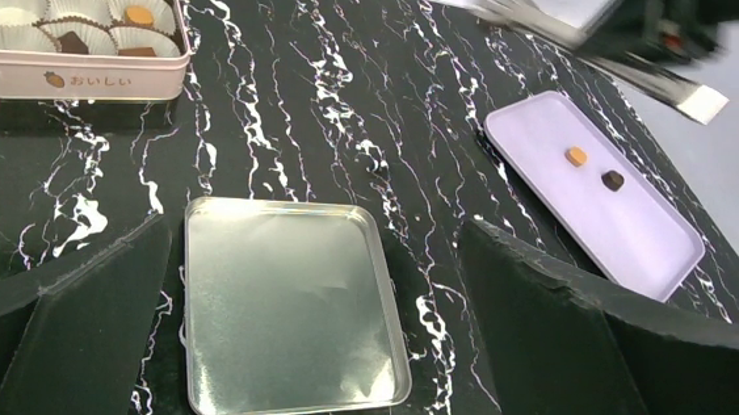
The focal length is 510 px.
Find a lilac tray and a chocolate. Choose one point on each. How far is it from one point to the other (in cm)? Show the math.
Lilac tray: at (635, 235), depth ≈ 66.7 cm
Chocolate: at (70, 41), depth ≈ 47.9 cm
Offset in the image plane ≈ 68.4 cm
Depth offset = 66.7 - 47.9 = 18.8 cm
Distance = √(offset in the image plane² + depth offset²) = √(68.4² + 18.8²) = 70.9 cm
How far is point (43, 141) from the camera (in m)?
0.442
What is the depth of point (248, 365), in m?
0.394
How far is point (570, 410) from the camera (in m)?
0.087
